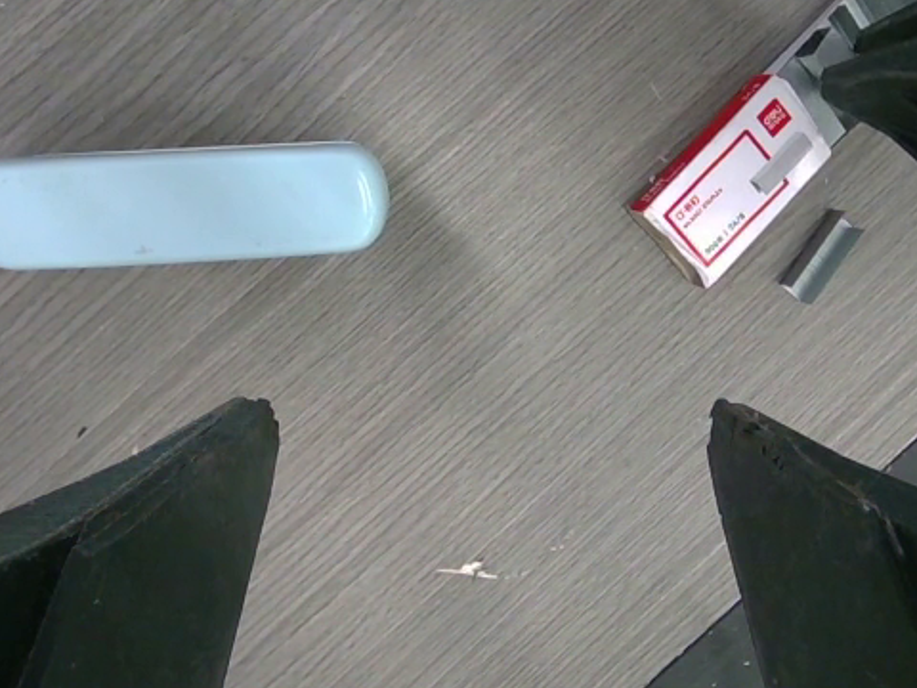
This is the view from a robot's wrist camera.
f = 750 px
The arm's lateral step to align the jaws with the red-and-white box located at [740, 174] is eighty-seven millimetres right.
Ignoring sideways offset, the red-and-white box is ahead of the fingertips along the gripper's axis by one hundred twenty-six millimetres.
